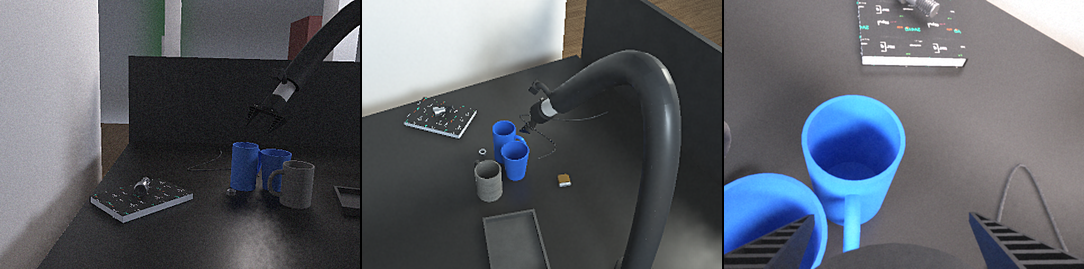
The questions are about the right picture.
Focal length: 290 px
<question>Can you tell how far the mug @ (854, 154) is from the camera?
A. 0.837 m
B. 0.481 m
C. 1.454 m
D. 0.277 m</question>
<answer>D</answer>
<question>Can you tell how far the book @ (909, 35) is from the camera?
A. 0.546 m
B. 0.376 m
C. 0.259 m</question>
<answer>B</answer>
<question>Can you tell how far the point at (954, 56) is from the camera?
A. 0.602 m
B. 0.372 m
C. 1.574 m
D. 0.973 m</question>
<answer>B</answer>
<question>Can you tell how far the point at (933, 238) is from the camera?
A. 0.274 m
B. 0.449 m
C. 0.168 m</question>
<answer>A</answer>
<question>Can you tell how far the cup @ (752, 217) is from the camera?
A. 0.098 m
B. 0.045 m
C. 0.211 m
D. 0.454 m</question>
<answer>C</answer>
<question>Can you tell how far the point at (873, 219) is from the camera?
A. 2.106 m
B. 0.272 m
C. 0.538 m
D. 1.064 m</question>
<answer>B</answer>
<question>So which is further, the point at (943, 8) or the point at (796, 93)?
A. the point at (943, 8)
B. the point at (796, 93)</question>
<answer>A</answer>
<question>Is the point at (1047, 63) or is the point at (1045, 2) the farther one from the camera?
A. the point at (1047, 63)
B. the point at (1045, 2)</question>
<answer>B</answer>
